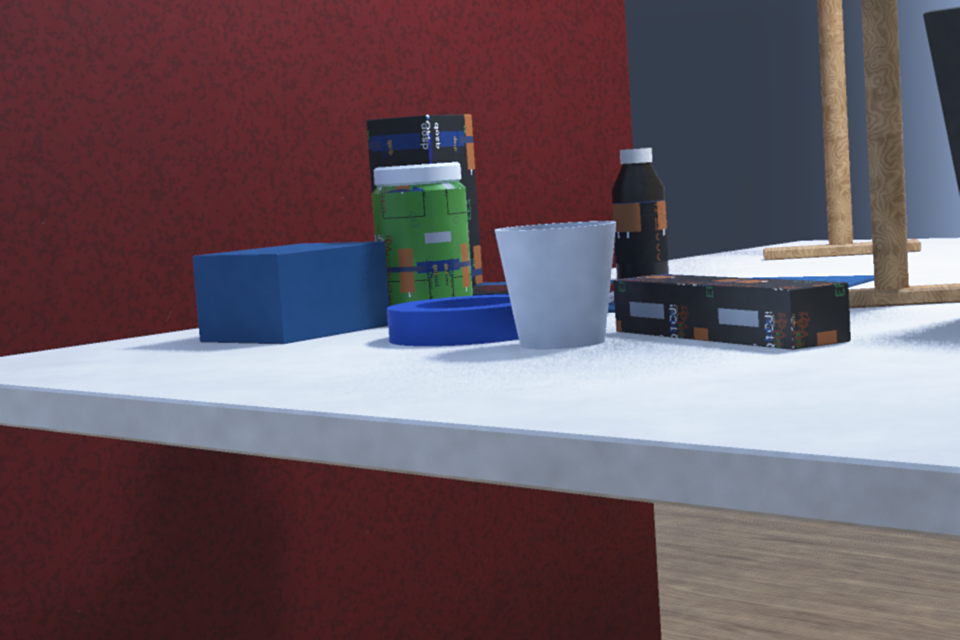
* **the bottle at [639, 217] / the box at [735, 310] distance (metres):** 0.54
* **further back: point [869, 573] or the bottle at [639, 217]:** point [869, 573]
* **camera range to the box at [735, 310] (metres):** 1.04
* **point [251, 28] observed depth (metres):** 1.78
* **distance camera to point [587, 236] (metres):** 1.07
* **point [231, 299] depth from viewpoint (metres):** 1.26
